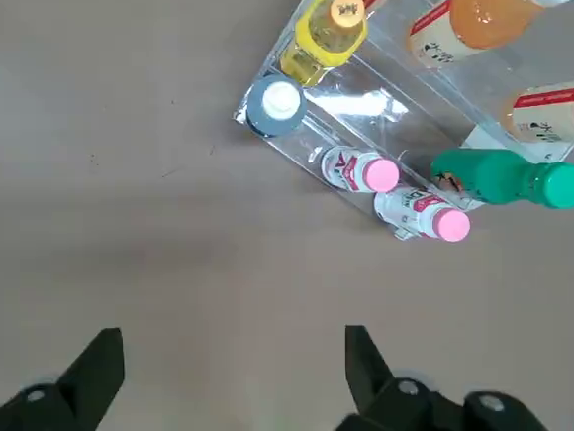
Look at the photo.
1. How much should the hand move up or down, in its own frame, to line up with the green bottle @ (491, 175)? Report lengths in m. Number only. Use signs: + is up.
0.044
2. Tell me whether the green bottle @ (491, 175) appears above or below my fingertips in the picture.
Above
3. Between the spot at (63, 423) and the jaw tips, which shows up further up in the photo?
The jaw tips
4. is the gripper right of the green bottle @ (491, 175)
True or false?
False
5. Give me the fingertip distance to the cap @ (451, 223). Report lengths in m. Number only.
0.384
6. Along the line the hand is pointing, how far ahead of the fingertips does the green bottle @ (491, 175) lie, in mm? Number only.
277
